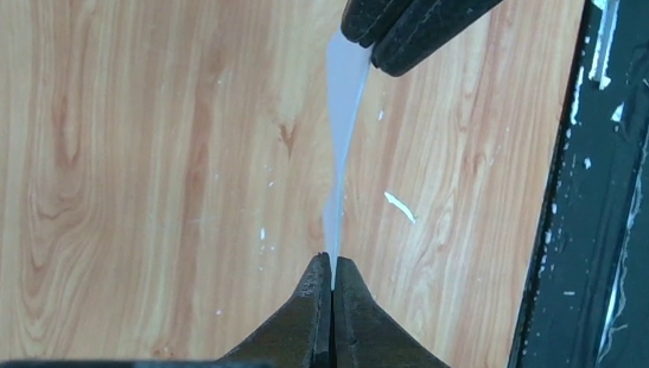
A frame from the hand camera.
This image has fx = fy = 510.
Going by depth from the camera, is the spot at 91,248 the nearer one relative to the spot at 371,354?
no
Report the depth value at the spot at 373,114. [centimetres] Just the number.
38.4
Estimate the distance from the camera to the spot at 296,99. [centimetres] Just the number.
37.9
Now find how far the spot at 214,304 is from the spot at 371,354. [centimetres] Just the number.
33.4
